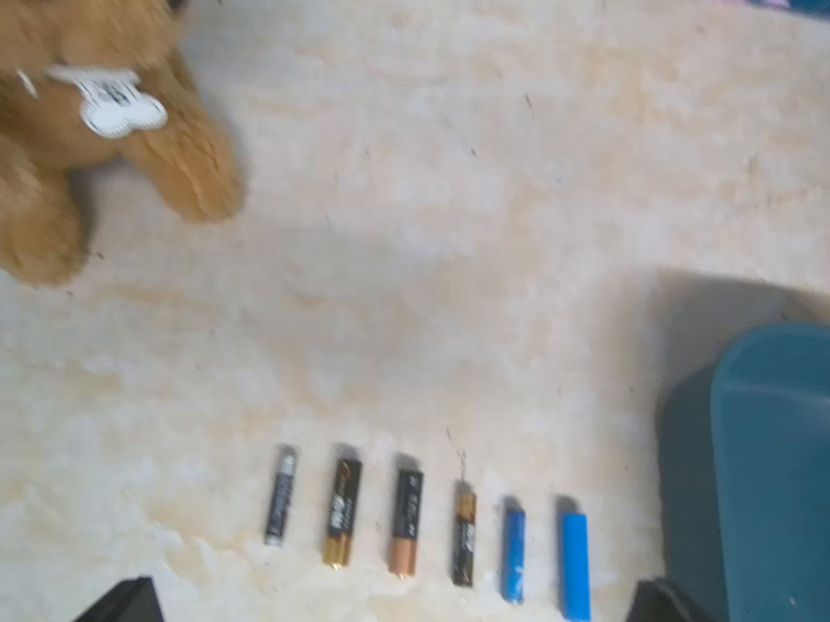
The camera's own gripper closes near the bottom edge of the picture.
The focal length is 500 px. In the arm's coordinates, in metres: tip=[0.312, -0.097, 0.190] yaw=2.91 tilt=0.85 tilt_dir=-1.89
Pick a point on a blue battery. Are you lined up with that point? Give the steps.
Blue battery: at (573, 521)
Spot straight below the gripper: (376, 557)
Gap right in the picture ≈ 0.103 m
Gap up in the picture ≈ 0.015 m
Picture right, in the arm's axes = (cos(yaw), sin(yaw)) = (cos(2.91), sin(2.91)) = (-0.973, 0.230)
Picture up, in the arm's axes = (-sin(yaw), cos(yaw)) = (-0.230, -0.973)
Move = gap right × picture right + gap up × picture up = 0.103 × (-0.973, 0.230) + 0.015 × (-0.230, -0.973) = (-0.104, 0.009) m
Target = tip + move = (0.312, -0.097) + (-0.104, 0.009) = (0.208, -0.088) m
Length of the move = √((-0.104)² + 0.009²) = 0.104 m
Lined up (within 0.02 m)? 0.104 ≥ 0.02, so no
